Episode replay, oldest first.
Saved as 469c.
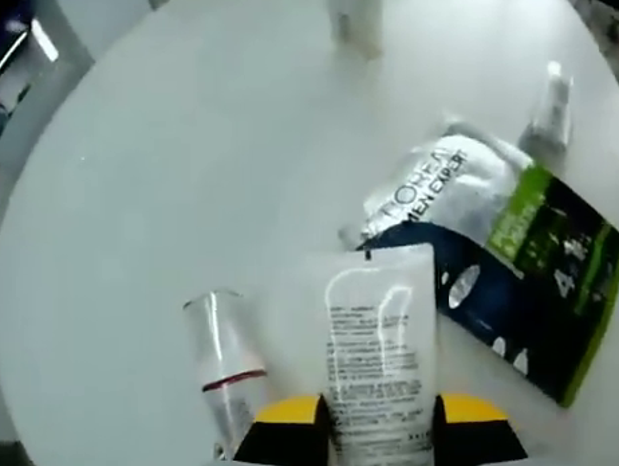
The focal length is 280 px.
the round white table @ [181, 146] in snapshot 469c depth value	207 millimeters
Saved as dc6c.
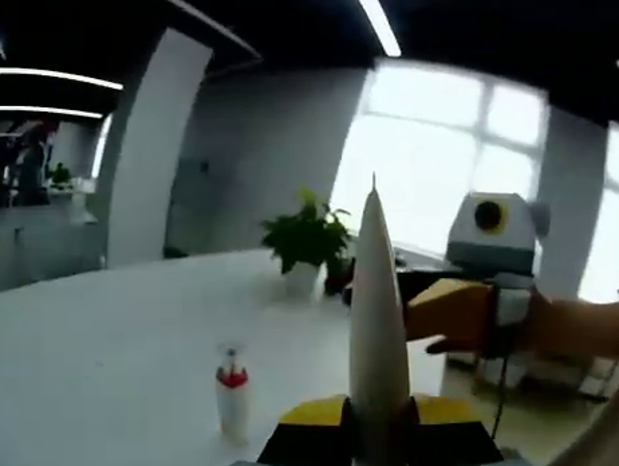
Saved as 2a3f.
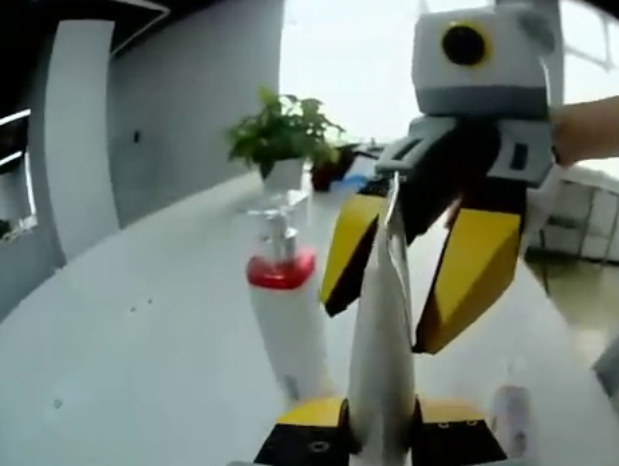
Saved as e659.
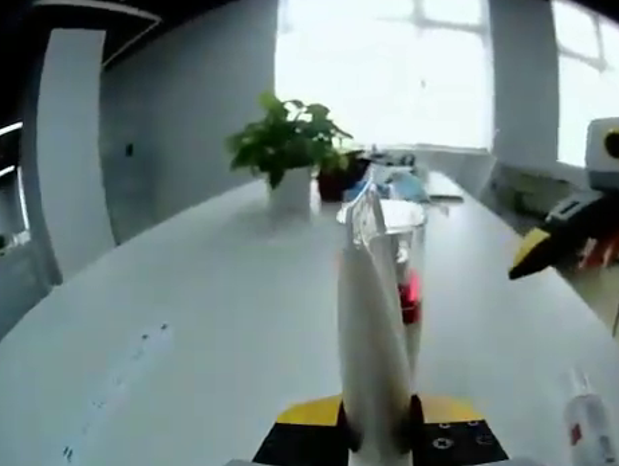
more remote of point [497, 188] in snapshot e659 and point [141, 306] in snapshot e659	Point [497, 188] in snapshot e659
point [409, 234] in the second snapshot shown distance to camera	2285 millimeters
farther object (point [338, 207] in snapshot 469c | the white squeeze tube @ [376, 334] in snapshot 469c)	Point [338, 207] in snapshot 469c
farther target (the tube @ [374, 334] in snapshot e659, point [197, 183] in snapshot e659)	Point [197, 183] in snapshot e659
